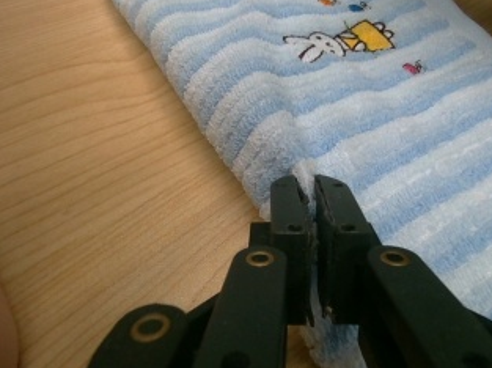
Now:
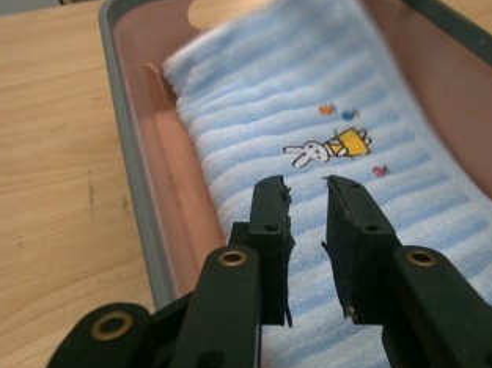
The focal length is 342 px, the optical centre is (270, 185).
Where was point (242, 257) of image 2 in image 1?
on the gripper
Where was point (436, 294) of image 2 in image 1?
on the gripper
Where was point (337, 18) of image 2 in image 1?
out of view
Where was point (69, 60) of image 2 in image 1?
out of view
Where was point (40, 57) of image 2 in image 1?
out of view
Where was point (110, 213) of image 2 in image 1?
out of view
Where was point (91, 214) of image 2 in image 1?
out of view
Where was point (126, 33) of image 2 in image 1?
out of view
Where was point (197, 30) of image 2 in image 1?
out of view
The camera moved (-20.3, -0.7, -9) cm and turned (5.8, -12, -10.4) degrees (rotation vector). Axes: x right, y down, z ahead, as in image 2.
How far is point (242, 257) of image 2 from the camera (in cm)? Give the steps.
In image 1: it moves with the camera, so can't triangulate
Depth ≈ 7.3 cm
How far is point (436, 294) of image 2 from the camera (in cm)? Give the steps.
In image 1: it moves with the camera, so can't triangulate
Depth ≈ 6.1 cm
